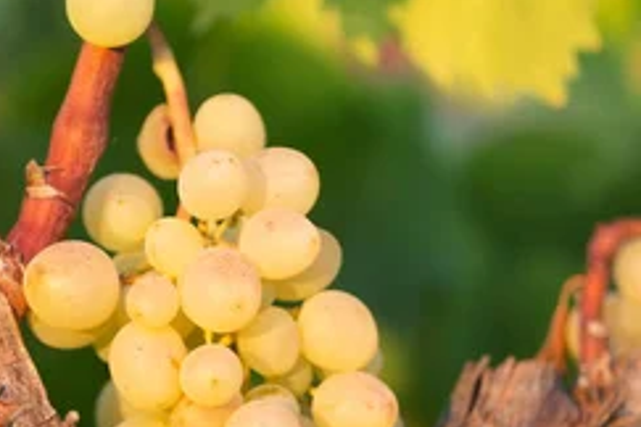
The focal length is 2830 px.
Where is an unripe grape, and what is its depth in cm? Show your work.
Location: (72, 285)
Endpoints: (25, 272), (117, 299)
Apparent size = sqrt((117 - 25)^2 + (299 - 272)^2) = 96 px
Actual size ≈ 1.8 cm
Distance = focal length * actual size / apparent size = 2830 * 1.8 / 96 = 53.1 cm
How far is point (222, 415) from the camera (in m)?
0.542
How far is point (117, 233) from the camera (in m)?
0.562
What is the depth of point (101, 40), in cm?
54.1
